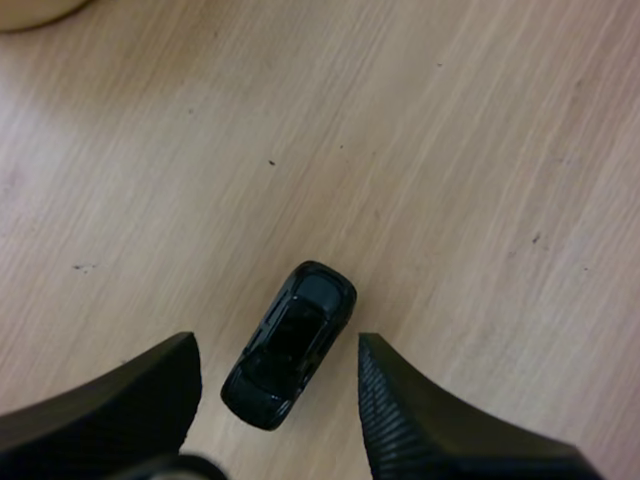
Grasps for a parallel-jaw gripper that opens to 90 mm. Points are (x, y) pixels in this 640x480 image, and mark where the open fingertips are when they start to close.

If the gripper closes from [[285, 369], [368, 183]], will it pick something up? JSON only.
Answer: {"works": false, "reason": "finger_hits_object"}

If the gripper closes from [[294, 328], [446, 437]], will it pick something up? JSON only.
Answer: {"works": false, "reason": "finger_hits_object"}

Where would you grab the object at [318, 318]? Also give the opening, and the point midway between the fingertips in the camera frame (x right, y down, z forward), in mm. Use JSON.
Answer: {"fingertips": [[239, 307], [345, 373]], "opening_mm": 51, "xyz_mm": [-12, 39, 158]}

